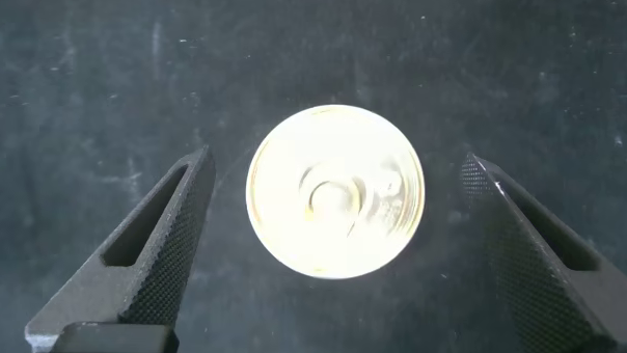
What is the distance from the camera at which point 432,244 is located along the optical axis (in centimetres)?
16.2

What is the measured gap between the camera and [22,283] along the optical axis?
0.181 meters

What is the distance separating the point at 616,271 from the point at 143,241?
11.5 centimetres

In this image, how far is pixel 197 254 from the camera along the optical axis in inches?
6.69

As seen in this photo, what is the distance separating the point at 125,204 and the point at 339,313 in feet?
0.398

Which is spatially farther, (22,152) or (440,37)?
(22,152)

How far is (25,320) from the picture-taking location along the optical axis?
0.185 meters

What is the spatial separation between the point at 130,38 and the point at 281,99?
0.073 metres

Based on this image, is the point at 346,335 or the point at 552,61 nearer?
the point at 552,61

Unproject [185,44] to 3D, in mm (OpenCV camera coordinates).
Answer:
(-57, -58, 148)

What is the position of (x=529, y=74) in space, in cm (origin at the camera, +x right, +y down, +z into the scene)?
(9.2, -4.4, 14.3)

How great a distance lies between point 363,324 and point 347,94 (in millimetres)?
115

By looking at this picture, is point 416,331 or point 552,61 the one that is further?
point 416,331

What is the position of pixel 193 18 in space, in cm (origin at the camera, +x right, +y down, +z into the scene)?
(-5.2, -6.9, 14.6)

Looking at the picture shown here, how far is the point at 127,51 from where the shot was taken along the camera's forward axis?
0.493 feet

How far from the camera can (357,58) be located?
146 mm

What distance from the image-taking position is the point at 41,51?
153 millimetres

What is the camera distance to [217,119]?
0.155 meters

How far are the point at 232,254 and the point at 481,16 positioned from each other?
6.13 inches

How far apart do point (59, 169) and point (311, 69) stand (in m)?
0.133

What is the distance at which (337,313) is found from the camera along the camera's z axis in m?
0.172
